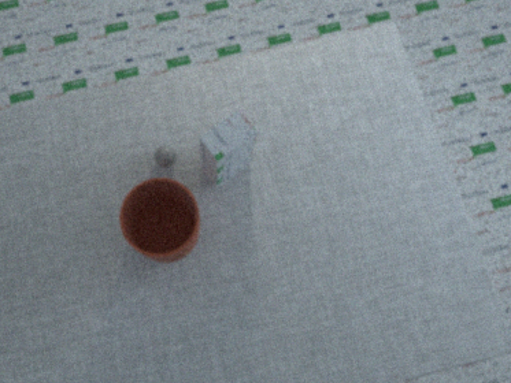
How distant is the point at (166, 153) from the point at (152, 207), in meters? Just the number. 0.096
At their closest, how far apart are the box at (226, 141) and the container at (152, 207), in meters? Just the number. 0.054
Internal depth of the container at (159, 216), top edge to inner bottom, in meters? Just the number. 0.138
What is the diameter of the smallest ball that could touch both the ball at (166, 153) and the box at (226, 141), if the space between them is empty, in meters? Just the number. 0.045
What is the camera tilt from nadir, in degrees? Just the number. 13
